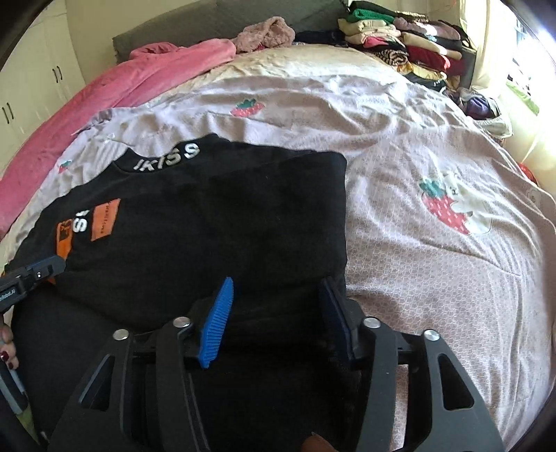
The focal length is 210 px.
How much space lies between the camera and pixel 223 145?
0.718 ft

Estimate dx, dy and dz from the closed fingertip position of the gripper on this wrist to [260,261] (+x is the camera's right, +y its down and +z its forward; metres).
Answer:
(-0.012, -0.015, 0.008)

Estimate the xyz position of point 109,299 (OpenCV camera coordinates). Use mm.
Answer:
(-131, 56, 122)

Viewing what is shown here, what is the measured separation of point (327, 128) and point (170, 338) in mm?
260

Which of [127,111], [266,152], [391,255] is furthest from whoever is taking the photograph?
[127,111]

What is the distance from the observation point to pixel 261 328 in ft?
0.365

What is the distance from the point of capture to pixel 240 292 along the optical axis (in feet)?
0.414

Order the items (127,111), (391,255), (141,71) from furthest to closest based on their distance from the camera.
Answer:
(141,71) → (127,111) → (391,255)

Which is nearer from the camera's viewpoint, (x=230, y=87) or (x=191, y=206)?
(x=191, y=206)

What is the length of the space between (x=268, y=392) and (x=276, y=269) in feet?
0.248

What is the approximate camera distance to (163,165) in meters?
0.216

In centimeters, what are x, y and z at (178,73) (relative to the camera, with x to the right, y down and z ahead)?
(-38.4, -60.5, 60.6)

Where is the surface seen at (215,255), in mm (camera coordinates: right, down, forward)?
(-43, 19, 144)

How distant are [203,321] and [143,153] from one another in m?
0.292

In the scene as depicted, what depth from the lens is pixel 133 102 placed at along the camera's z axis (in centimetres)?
53.9

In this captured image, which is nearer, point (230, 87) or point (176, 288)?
point (176, 288)

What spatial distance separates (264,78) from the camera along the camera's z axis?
371 mm

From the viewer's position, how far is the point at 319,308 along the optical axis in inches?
4.39

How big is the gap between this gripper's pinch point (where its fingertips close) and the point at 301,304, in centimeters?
2.0

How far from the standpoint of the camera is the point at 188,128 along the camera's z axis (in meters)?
0.280

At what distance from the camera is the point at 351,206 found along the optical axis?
0.167m

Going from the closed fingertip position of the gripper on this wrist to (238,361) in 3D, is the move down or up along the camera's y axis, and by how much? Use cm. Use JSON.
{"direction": "down", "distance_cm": 3.8}

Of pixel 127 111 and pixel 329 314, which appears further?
pixel 127 111

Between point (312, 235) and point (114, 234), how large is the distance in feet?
0.603

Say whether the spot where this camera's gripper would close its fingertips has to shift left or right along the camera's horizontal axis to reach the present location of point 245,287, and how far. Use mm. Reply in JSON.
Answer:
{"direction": "left", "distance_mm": 20}

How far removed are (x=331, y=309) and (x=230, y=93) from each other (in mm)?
386

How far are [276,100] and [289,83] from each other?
0.107 meters
